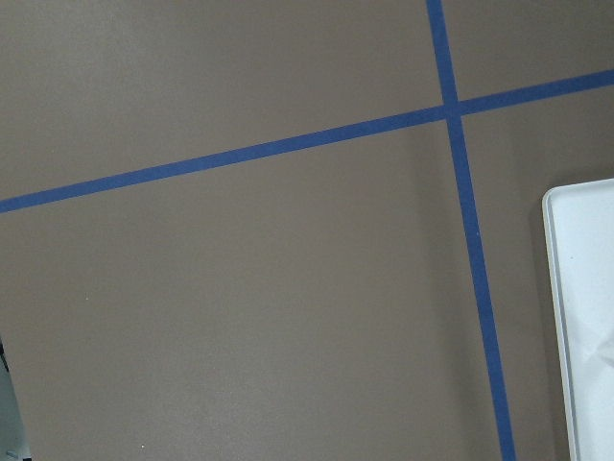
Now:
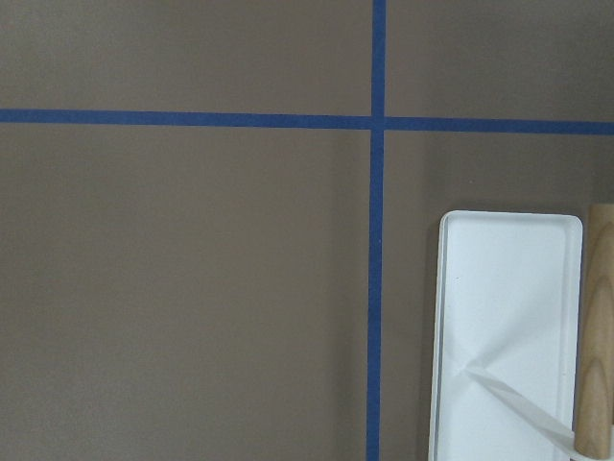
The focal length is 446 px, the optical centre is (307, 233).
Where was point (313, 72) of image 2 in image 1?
[373, 74]
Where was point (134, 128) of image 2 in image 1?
[212, 171]
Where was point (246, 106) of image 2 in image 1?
[312, 125]
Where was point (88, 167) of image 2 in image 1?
[180, 217]
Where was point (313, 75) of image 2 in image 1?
[373, 77]
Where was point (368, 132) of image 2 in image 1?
[444, 121]
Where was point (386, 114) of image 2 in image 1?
[459, 99]
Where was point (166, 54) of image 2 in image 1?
[225, 92]
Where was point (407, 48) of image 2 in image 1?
[470, 21]
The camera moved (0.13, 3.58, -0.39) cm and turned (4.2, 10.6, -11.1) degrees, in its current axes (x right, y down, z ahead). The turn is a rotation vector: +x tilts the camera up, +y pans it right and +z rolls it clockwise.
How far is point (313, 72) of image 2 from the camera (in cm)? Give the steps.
Same point in image 1: (373, 74)
Lens distortion: small
Corrected for the turn = (373, 74) rotated by (-4.2, -10.6, 11.1) degrees = (315, 119)
Parallax in y = 119 − 72 = 47 px
Pixels from centre = 119 − 233 = -114 px
Depth = (focal length × move down − pixels from centre × move ahead) ÷ parallax = (446 × 3.58 − (-114) × (-0.39)) ÷ 47 = (1596.68 − 44.46) ÷ 47 = 1552.22 ÷ 47 = 33.0 cm
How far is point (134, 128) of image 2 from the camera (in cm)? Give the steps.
Same point in image 1: (212, 171)
Lens distortion: small
Corrected for the turn = (212, 171) rotated by (-4.2, -10.6, 11.1) degrees = (135, 175)
Parallax in y = 175 − 128 = 47 px
Pixels from centre = 175 − 233 = -58 px
Depth = (focal length × move down − pixels from centre × move ahead) ÷ parallax = (446 × 3.58 − (-58) × (-0.39)) ÷ 47 = (1596.68 − 22.62) ÷ 47 = 1574.06 ÷ 47 = 33.5 cm
